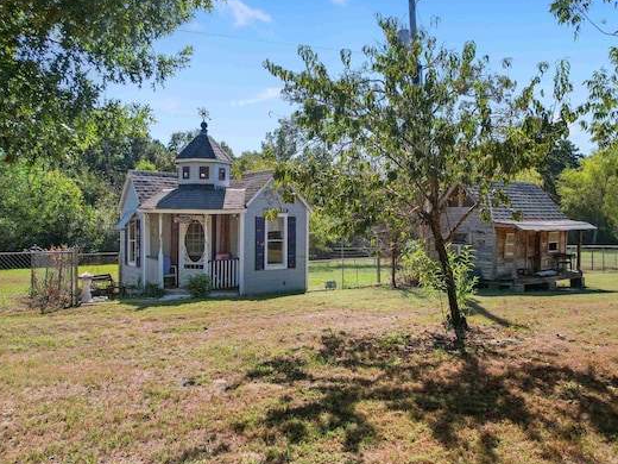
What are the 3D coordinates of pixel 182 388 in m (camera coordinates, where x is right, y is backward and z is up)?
(-1.59, -6.17, -1.96)

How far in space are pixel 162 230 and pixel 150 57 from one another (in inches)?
347

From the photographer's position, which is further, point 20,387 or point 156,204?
point 156,204

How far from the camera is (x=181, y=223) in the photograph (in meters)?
15.9

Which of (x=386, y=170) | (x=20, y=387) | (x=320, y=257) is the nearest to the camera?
(x=20, y=387)

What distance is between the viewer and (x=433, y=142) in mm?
7083

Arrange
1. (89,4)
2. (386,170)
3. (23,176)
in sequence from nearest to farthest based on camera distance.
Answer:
(89,4), (386,170), (23,176)

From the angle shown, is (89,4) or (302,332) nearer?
(89,4)

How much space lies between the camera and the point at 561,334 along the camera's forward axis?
944cm

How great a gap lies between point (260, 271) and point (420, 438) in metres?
11.6

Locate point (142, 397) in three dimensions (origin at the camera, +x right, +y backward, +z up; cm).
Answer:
(-199, -584, -197)

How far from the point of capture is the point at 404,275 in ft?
57.8

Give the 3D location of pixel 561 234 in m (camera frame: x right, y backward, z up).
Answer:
(11.21, -21.27, -0.12)

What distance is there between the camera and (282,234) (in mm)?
16417

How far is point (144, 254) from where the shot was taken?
15924 millimetres

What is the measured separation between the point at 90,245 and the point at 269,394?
27.3 meters

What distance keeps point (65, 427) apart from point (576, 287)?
1922 centimetres

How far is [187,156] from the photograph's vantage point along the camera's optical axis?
1648 centimetres

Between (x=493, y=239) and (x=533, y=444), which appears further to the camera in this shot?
(x=493, y=239)

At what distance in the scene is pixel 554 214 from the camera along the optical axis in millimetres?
21284

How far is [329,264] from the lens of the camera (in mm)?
31050

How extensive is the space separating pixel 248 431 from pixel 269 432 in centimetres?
20

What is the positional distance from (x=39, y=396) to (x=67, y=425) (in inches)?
43.9
